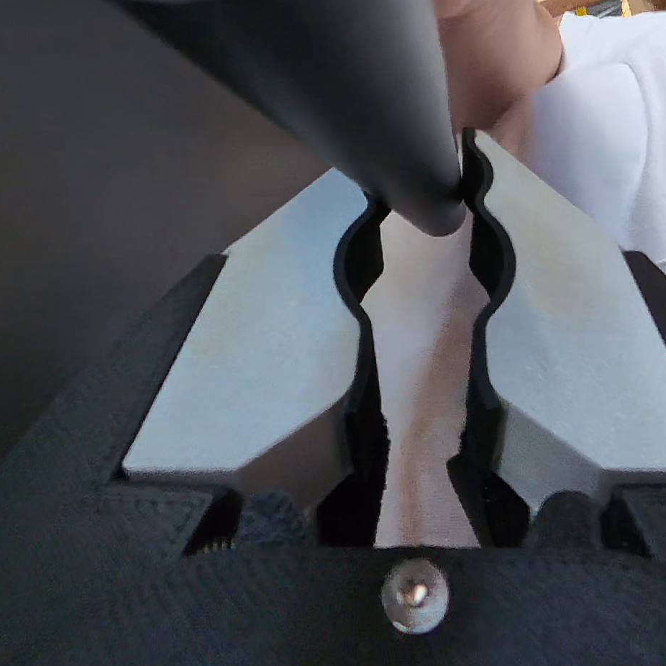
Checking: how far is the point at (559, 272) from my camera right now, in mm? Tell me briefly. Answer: The point at (559, 272) has a depth from the camera of 86 mm.
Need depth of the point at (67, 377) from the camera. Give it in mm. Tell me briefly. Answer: The point at (67, 377) has a depth from the camera of 119 mm.
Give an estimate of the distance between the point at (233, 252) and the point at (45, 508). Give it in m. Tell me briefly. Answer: The estimated distance from the point at (45, 508) to the point at (233, 252) is 0.043 m.
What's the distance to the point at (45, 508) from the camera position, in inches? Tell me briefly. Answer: From the viewpoint of this photo, the point at (45, 508) is 2.9 in away.
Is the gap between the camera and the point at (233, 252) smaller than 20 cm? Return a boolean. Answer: true
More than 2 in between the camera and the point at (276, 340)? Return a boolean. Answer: true
